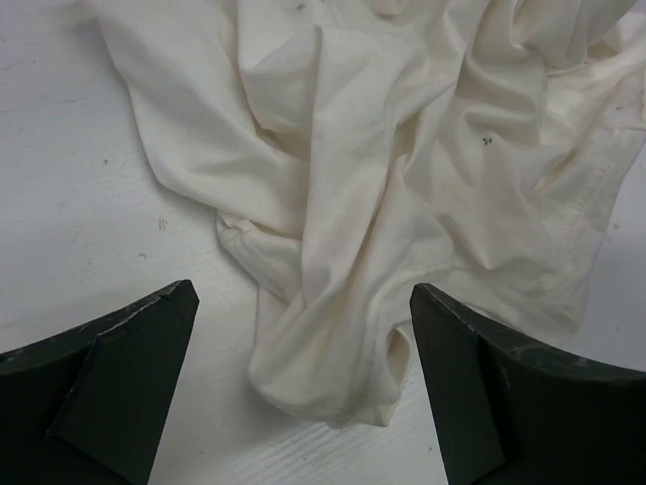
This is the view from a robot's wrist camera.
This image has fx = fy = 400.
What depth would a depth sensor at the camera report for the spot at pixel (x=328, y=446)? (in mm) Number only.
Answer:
205
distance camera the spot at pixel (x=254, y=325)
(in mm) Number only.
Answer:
211
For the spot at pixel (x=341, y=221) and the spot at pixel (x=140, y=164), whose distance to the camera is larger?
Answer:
spot at pixel (x=140, y=164)
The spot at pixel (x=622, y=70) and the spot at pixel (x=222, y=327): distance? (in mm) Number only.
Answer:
411
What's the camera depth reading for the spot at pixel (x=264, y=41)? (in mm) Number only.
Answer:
204
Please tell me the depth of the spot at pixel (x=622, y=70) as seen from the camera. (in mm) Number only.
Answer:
355
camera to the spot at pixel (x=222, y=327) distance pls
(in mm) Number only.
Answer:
205
